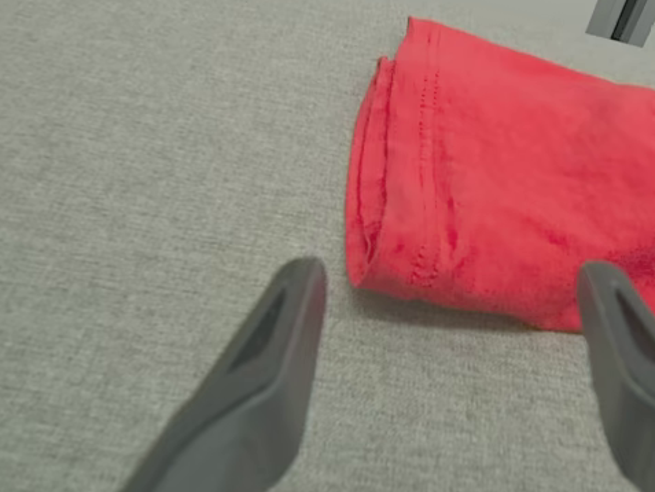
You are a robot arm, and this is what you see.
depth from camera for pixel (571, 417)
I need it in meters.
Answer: 0.172 m
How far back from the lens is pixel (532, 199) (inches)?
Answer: 8.1 in
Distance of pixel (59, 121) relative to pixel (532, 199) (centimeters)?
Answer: 15.7 cm
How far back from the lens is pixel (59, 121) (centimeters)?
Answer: 24.3 cm
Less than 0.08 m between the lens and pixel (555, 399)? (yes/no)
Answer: no
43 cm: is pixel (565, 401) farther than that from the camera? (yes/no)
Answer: no
